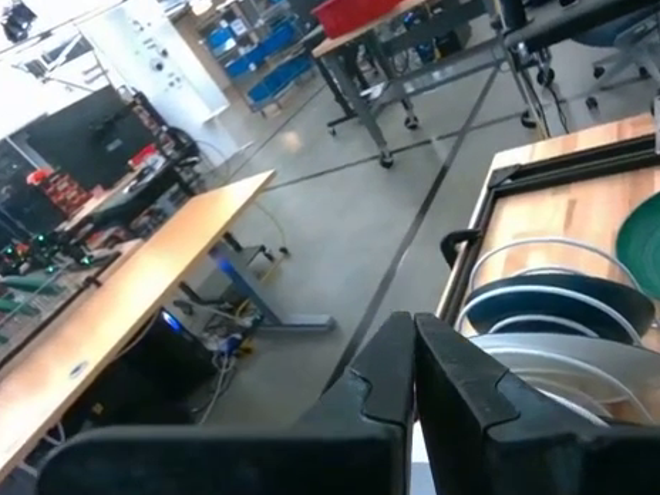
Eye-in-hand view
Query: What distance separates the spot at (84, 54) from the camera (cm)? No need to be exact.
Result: ~507 centimetres
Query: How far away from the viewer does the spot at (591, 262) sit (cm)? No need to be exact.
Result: ~63 centimetres
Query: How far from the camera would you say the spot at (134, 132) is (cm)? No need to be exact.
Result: ~290 centimetres
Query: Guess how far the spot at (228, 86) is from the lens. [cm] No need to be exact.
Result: ~592 centimetres
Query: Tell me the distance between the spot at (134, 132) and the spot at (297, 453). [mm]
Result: ~3175 millimetres
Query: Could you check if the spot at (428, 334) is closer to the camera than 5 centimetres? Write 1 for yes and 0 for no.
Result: 0
